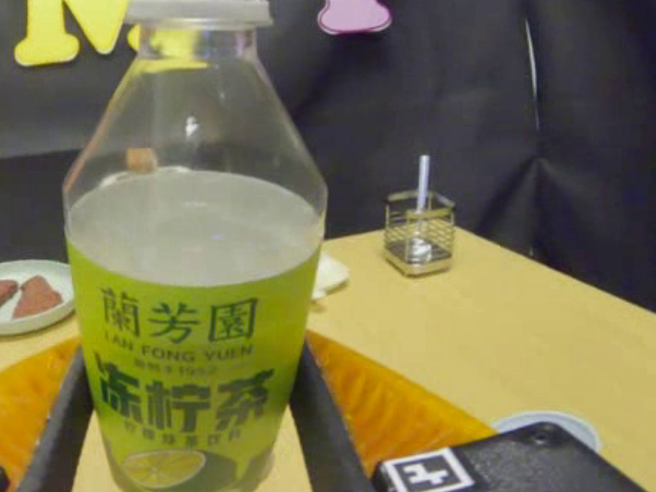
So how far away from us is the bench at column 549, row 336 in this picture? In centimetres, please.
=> 46.1 cm.
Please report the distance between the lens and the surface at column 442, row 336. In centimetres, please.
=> 49.6 cm.
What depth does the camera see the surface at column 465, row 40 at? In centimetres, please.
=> 93.9 cm.
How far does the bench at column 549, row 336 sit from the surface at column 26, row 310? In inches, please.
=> 22.7 in.
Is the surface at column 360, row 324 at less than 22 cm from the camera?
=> Nope.
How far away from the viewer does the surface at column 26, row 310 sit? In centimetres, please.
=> 50.0 cm.
